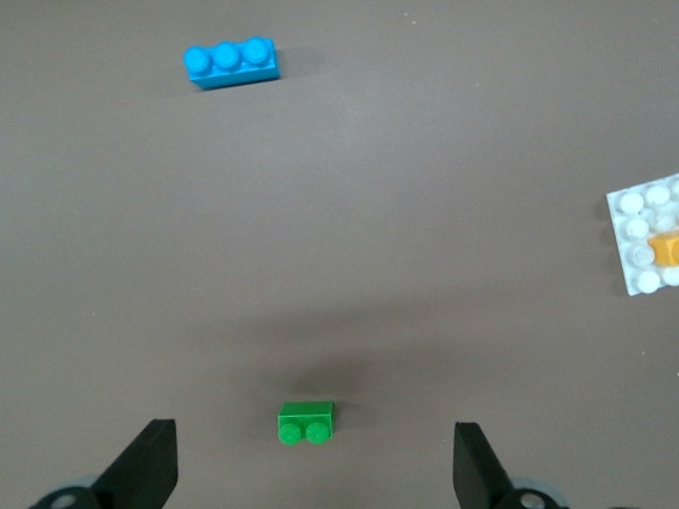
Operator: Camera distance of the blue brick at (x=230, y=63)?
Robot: Seen from the camera, the blue brick at (x=230, y=63) lies at a depth of 495 millimetres.
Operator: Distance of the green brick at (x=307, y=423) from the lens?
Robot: Looking through the camera, the green brick at (x=307, y=423) is about 545 millimetres away.
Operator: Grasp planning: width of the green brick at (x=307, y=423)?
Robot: For the green brick at (x=307, y=423), the width is 65 millimetres.
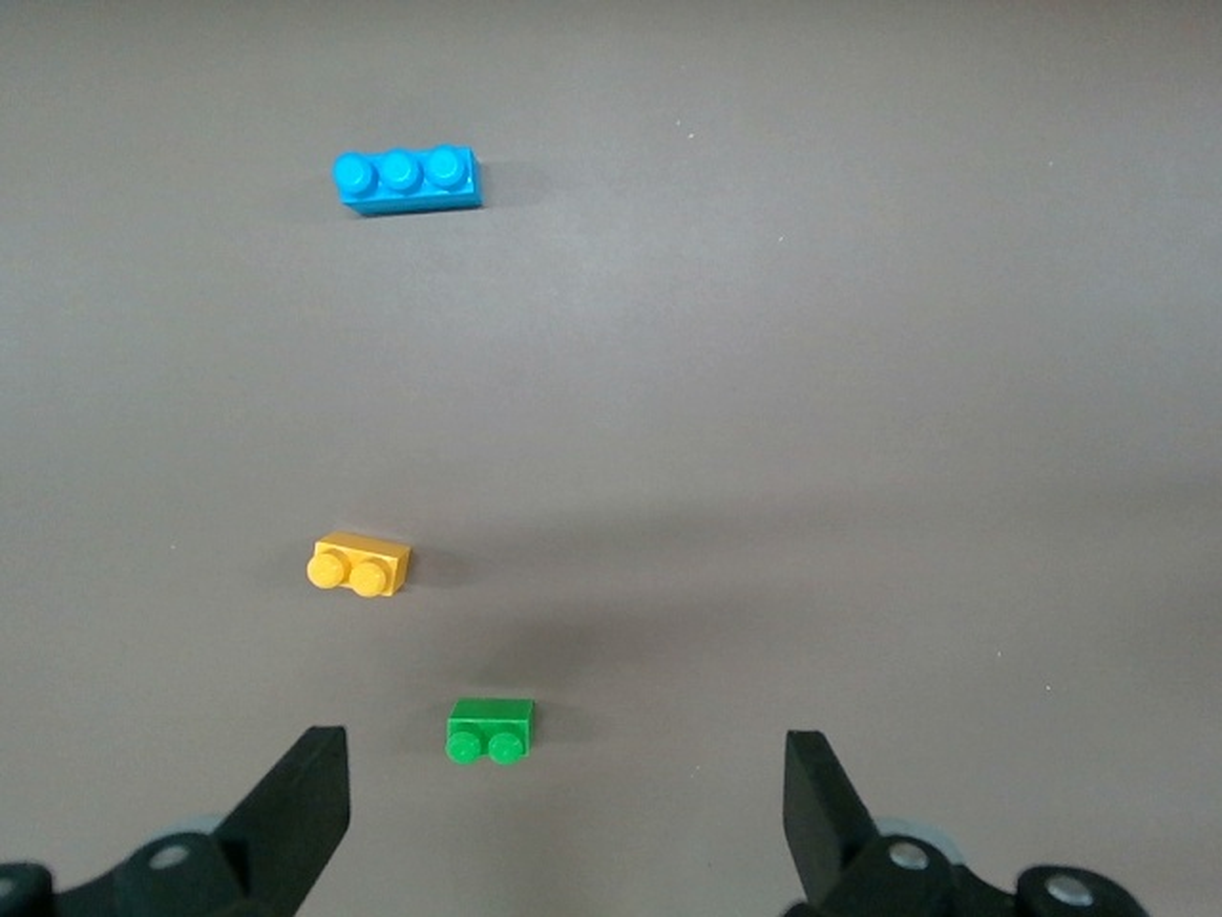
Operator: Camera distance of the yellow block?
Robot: Seen from the camera, the yellow block lies at a depth of 542 millimetres.
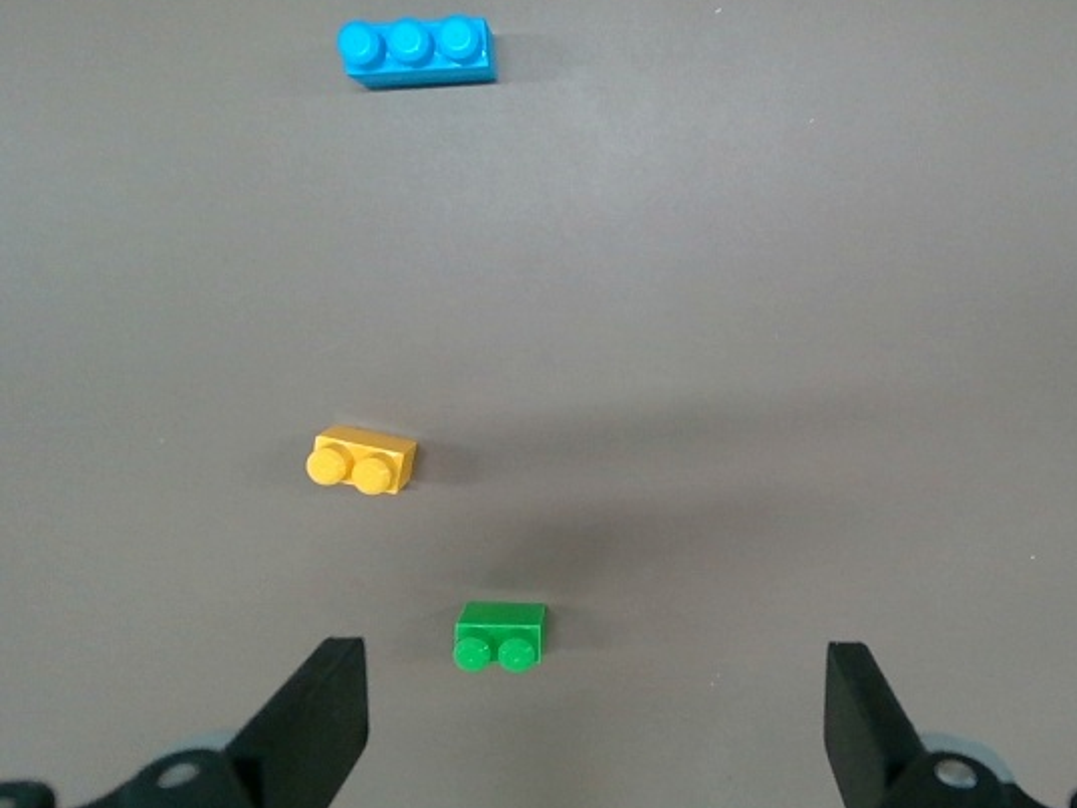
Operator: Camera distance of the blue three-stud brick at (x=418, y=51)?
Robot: Seen from the camera, the blue three-stud brick at (x=418, y=51) lies at a depth of 502 millimetres.
